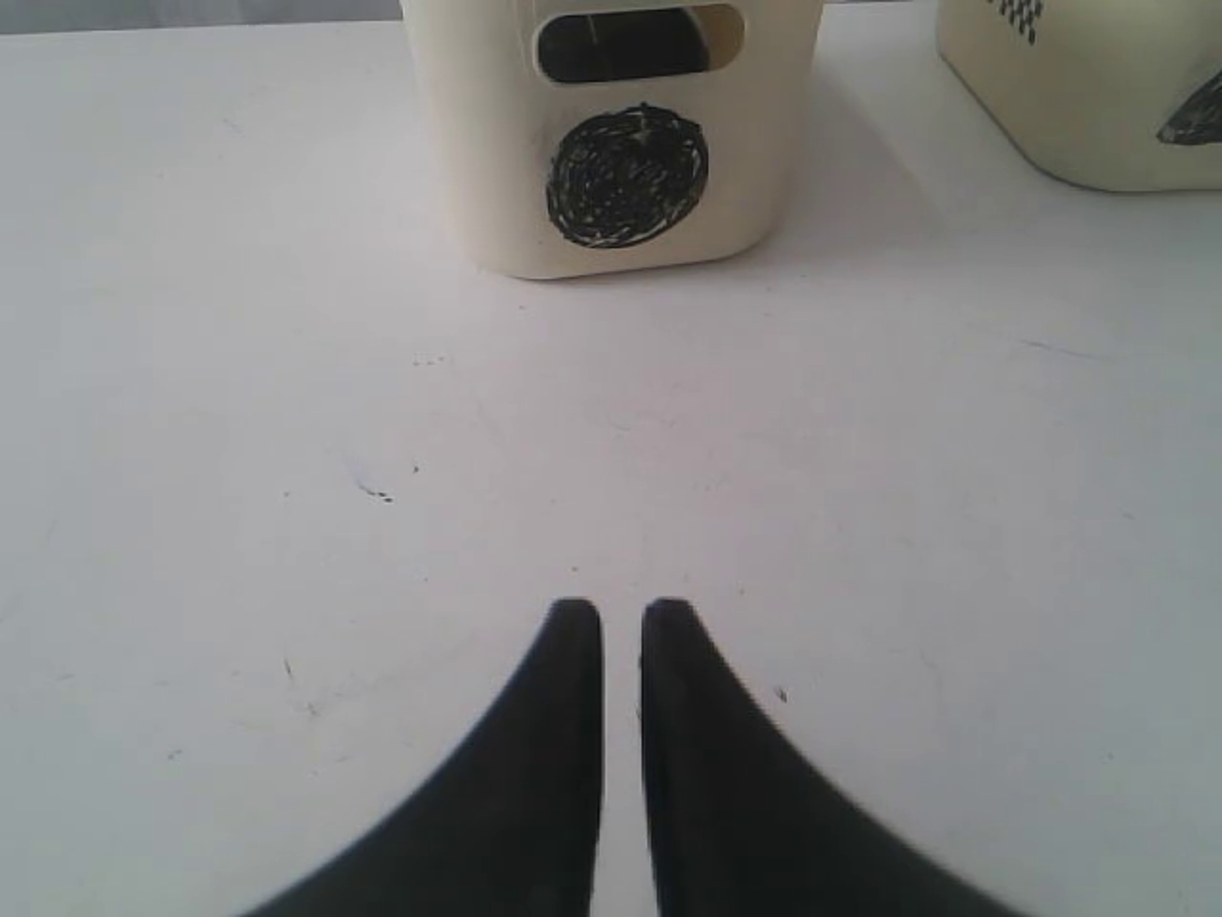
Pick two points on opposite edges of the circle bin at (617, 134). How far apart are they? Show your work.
Physical size ≈ 14.8 cm
Opposite edges: (436, 139), (797, 139)
Size in pixels = 797 − 436 = 361 px
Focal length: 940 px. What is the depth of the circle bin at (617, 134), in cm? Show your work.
Depth = focal length × physical size ÷ size in pixels = 940 × 14.8 ÷ 361 = 38.5 cm
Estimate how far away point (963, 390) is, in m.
0.361
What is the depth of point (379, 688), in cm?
26.2
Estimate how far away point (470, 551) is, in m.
0.300
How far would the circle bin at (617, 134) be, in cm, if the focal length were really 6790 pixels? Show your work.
Depth = focal length × physical size ÷ size in pixels = 6790 × 14.8 ÷ 361 = 278.4 cm
